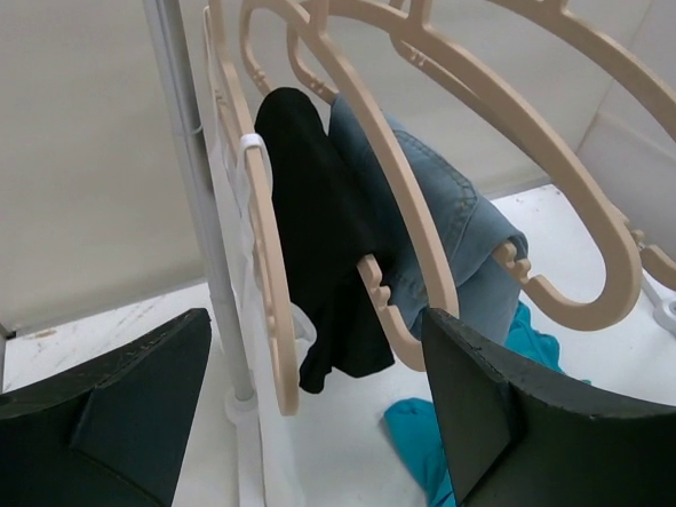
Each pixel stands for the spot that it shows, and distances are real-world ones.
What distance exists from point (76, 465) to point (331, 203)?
268mm

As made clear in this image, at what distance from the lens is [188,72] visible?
0.913ft

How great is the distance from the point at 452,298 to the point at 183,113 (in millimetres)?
207

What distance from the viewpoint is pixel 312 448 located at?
0.589m

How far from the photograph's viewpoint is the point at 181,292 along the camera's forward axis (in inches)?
30.38

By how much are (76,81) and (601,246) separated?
575 millimetres

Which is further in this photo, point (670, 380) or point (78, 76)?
point (670, 380)

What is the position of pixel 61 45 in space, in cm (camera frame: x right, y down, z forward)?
(-31.2, -23.4, 50.2)

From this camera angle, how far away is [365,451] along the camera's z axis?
58.9 cm

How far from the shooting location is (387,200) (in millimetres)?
357

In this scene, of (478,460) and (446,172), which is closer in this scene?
(478,460)

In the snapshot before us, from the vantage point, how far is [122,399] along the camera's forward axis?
0.288 ft

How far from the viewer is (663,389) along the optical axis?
2.193 feet

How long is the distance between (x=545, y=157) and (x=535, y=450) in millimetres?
216

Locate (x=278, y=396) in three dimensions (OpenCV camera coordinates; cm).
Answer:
(-2.7, 6.5, 20.1)

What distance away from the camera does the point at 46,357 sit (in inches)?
26.56

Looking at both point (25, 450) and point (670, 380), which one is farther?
point (670, 380)

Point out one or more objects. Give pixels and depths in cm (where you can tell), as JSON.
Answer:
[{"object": "white tie", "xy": [243, 239]}, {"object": "rack", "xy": [286, 374], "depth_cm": 19.1}]
